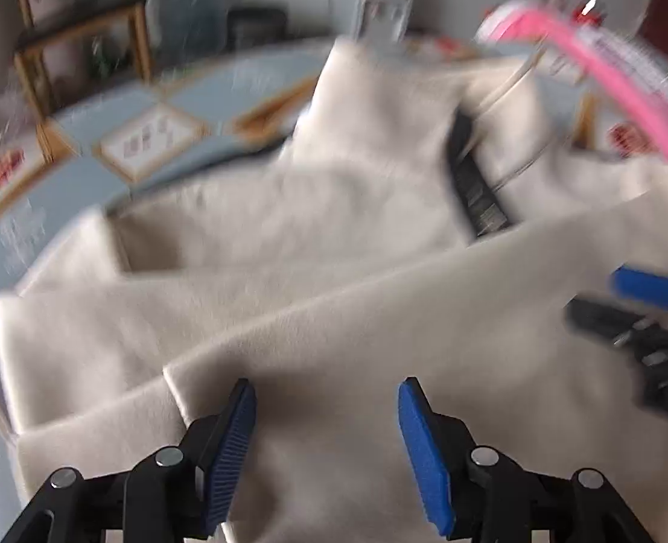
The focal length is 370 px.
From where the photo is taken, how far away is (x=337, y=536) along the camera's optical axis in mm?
95

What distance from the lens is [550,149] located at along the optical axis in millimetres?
230

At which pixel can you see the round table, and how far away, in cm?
(145,136), 22.1 cm

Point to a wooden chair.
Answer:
(82, 17)

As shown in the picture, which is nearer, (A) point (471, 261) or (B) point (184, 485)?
(B) point (184, 485)

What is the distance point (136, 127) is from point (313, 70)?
15.4cm

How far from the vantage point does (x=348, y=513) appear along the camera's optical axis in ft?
0.333

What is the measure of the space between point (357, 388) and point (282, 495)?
46 mm

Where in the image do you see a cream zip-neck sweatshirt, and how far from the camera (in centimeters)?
[356,299], 13.9 centimeters

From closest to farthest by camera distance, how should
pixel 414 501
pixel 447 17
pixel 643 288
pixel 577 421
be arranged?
pixel 414 501, pixel 577 421, pixel 643 288, pixel 447 17

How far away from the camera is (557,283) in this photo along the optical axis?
16.3 cm

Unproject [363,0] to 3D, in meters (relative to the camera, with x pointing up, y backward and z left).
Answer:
(1.138, -1.245, -0.127)

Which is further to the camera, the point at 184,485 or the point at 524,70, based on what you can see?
the point at 524,70

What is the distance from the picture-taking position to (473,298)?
0.146m

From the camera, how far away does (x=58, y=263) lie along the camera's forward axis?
137mm

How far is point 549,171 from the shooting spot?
0.219 meters

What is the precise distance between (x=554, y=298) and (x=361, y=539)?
139mm

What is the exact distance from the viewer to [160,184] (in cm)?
19.6

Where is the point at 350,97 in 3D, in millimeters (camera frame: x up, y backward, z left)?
(93, -182, -9)

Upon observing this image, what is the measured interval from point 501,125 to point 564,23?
0.500 m
